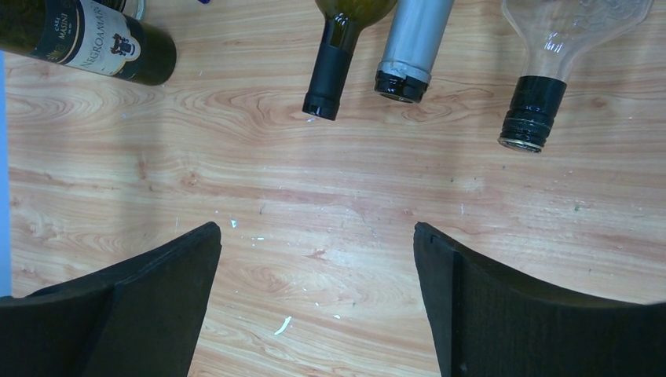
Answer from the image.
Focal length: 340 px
Query: Is the label at <91, 41> to the gripper's left or to its right?
Result: left
Query: Align with the wine bottle at <422, 15>: left or right?
Result: right
Query: Robot self-check: advance 10 cm in gripper direction; still short of the label at <91, 41>? Reply YES or NO.
Result: YES
